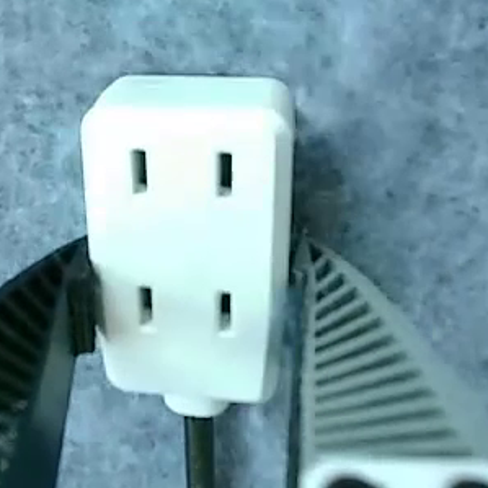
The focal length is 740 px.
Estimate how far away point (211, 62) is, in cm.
11.5
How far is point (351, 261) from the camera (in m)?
0.123
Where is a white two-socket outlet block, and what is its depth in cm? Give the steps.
Pixel: (185, 154)
Edge pixels: (88, 246), (288, 246)
Span in the image = 288 − 88 = 200 px
Real span ≈ 3.1 cm
Distance from the camera = focal length × real span ÷ span in the image = 740 × 3.1 ÷ 200 = 11.5 cm
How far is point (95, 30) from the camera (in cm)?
11.6
